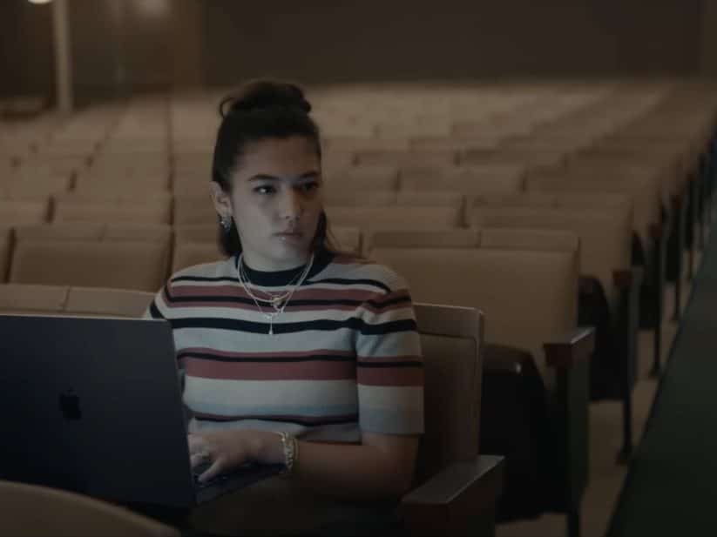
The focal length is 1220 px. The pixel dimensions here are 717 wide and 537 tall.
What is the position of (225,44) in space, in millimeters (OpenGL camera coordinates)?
(-2175, 3654, -19878)

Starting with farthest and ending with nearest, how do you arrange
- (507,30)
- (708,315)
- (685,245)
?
(507,30) → (685,245) → (708,315)

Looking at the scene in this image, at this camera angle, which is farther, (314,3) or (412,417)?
(314,3)

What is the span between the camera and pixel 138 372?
155cm

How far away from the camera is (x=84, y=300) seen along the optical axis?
2426mm

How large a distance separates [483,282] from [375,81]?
1717 centimetres

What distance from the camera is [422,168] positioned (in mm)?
5579

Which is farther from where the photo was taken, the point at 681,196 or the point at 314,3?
the point at 314,3

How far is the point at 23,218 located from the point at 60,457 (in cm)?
288

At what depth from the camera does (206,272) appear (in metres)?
1.95

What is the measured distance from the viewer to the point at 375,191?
4880 mm

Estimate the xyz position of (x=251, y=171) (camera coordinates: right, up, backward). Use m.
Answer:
(-0.16, 0.15, -1.83)

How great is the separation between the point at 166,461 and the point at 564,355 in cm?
133

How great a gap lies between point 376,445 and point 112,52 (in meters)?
13.7

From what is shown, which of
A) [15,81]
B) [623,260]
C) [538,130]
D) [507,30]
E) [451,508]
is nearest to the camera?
[451,508]

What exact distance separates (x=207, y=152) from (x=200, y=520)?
5034 millimetres

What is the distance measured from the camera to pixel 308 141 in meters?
1.84

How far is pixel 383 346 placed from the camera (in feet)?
5.73

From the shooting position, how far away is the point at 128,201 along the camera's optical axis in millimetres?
4648

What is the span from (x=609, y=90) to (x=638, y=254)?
12079 mm

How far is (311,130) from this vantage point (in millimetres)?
1853

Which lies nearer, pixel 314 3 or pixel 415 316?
pixel 415 316

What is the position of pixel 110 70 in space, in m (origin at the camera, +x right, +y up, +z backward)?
(-2.99, 2.38, -14.66)
